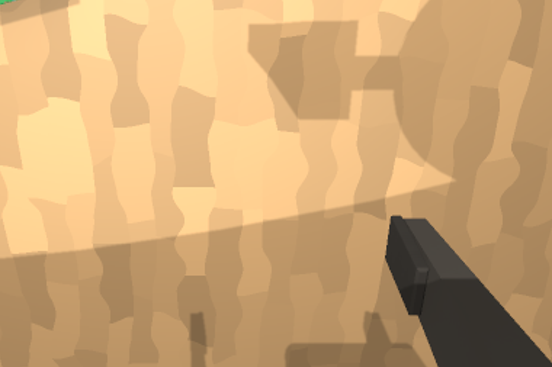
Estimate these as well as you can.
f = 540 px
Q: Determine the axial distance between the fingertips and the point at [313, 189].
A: The approach depth from the fingertips to the point at [313, 189] is about 29.0cm.
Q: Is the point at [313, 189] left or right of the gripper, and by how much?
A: Seen from the wrist camera, the point at [313, 189] is offset from the fingertips by 7.6cm right.
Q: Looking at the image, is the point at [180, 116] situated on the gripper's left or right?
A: To bring the tool in line with the point at [180, 116], nudge it left.
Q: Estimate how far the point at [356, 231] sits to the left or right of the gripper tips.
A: In the left-right direction, the point at [356, 231] is displaced from the claw by 11.5cm right.
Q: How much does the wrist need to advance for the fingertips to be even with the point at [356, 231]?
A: The axial distance from the jaws to the point at [356, 231] is 28.8cm.
